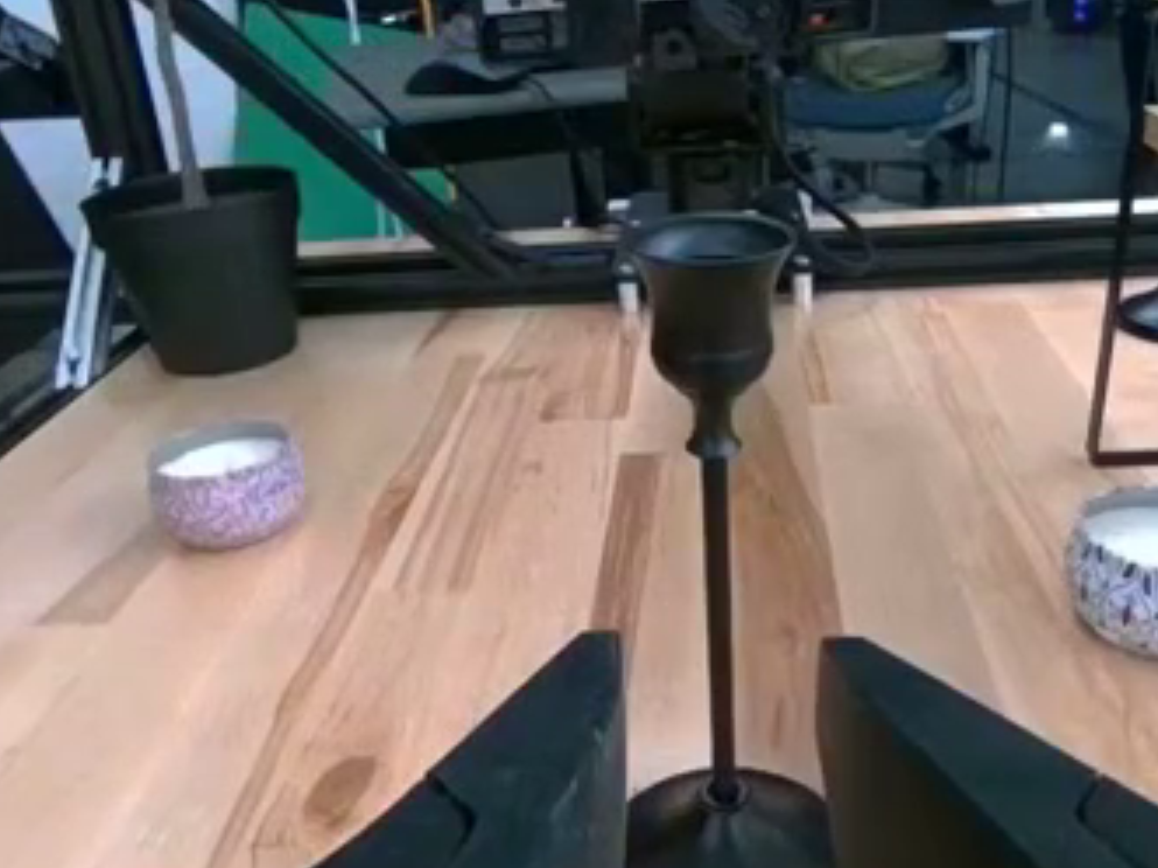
check: width of the purple patterned candle tin at (218, 467) < 4 cm? no
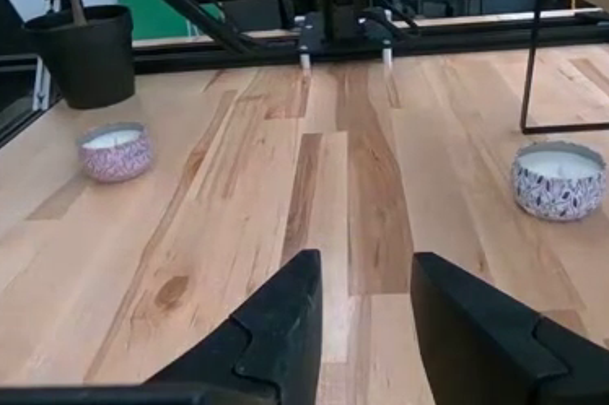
check: width of the blue-patterned candle bowl at (114, 153) < 3.6 cm? no
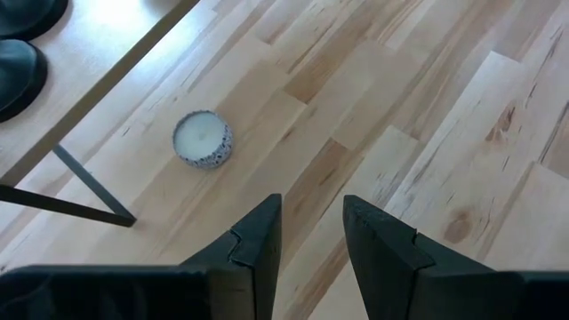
check: width of the round candle bowl < 5 cm? no
